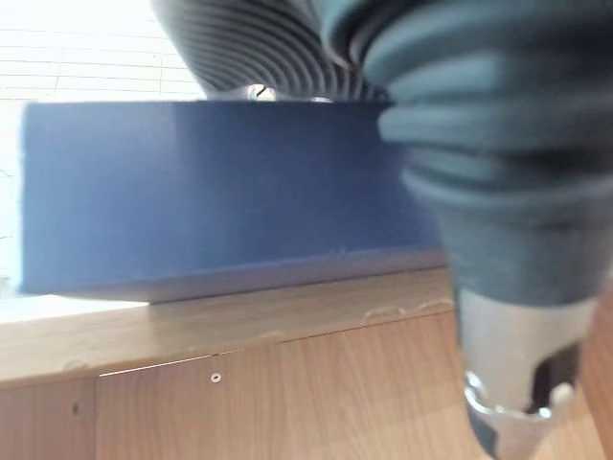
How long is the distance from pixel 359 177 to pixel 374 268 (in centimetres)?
3.1

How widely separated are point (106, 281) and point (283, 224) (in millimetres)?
43

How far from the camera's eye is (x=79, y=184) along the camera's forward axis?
0.071m

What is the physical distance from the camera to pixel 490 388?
7.4 centimetres

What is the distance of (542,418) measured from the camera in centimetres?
7.3

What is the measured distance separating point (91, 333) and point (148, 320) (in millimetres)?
15

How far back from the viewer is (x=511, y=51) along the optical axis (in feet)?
0.146

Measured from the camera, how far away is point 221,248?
77 mm

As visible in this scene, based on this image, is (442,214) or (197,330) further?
(197,330)

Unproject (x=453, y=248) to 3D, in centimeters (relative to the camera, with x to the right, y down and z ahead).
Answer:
(3.0, 0.0, 6.5)

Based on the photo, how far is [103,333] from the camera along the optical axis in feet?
0.290

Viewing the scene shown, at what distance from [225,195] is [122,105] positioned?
0.035m

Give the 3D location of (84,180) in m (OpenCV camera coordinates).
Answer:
(-0.054, -0.016, 0.071)

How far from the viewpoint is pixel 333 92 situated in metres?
0.088

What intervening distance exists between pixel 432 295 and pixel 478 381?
0.122 feet

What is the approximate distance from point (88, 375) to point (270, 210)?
0.242ft

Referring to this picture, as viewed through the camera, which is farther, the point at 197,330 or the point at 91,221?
the point at 197,330

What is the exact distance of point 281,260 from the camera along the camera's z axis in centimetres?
8.0

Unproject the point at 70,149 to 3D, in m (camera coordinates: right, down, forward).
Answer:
(-0.059, -0.024, 0.073)

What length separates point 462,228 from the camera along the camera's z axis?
6.0 centimetres

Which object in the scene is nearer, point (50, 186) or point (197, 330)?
point (50, 186)
